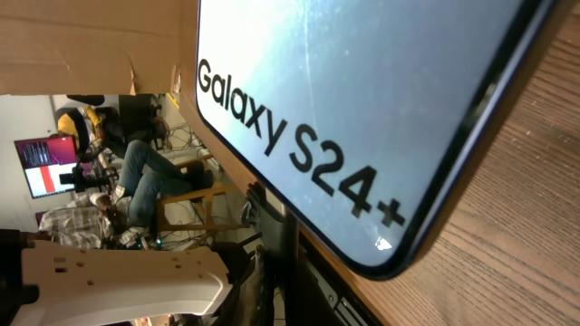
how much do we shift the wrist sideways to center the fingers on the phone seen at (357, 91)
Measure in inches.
right 0.4 inches
